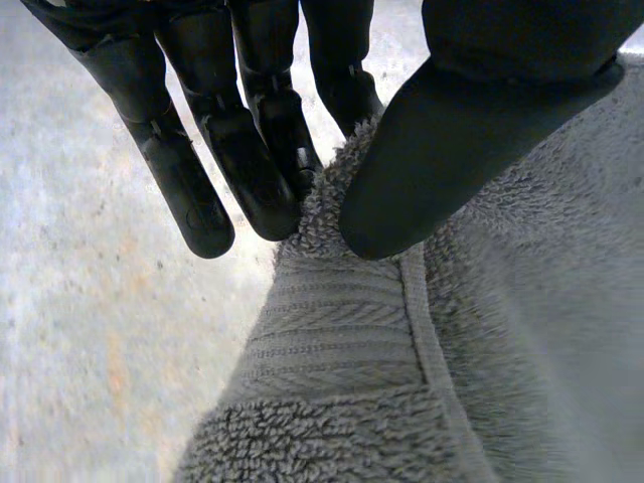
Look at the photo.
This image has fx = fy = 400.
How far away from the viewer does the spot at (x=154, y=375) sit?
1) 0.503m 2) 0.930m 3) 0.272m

1) 0.503m

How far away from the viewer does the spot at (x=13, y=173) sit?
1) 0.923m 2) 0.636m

2) 0.636m

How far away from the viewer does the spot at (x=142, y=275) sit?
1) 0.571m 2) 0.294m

1) 0.571m

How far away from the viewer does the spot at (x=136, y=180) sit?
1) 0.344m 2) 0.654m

2) 0.654m

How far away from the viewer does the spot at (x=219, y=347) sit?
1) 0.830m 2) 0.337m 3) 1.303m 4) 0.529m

4) 0.529m

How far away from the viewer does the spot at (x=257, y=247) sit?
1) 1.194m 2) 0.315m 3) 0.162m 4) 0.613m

4) 0.613m

